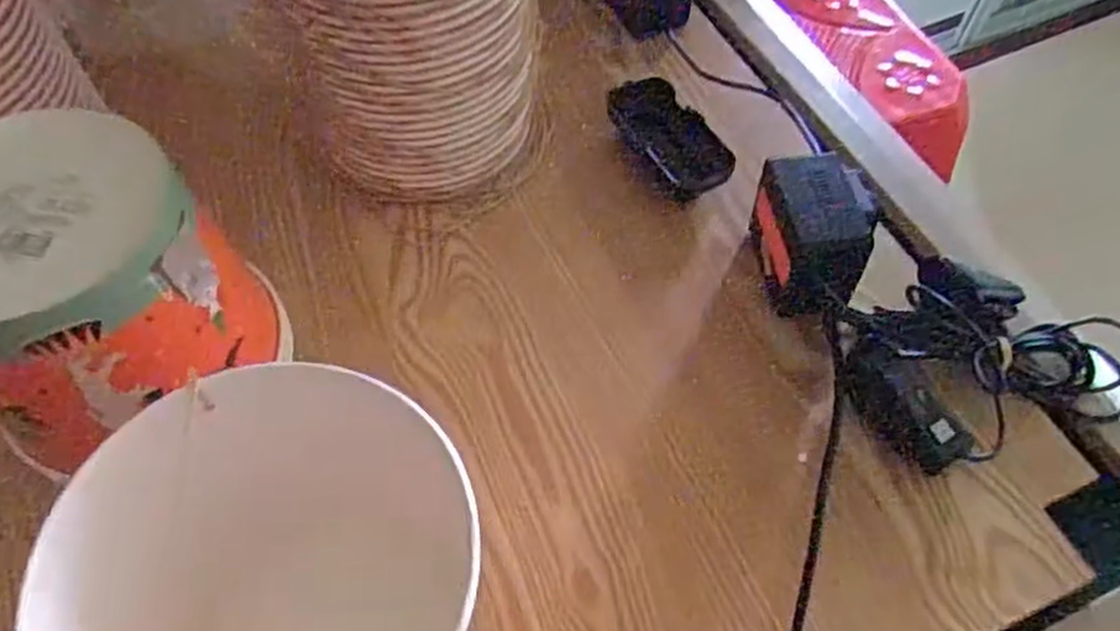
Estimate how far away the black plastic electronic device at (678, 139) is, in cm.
58.0
